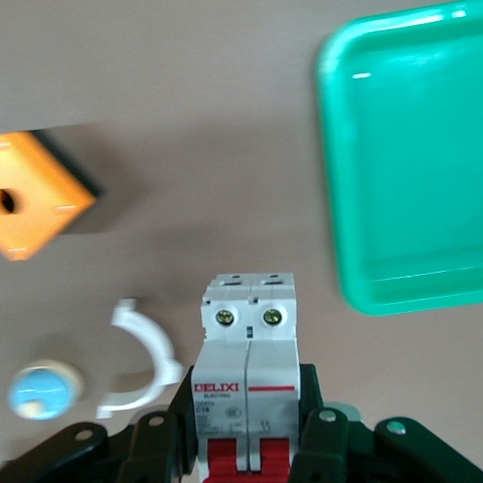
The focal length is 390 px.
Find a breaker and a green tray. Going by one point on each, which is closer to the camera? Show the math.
Breaker: at (247, 367), depth ≈ 13.2 cm
Green tray: at (459, 106), depth ≈ 34.3 cm
Comparison: 13.2 < 34.3
Closer: breaker
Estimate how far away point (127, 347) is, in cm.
43.1
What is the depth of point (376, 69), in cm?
33.2
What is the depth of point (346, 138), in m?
0.340
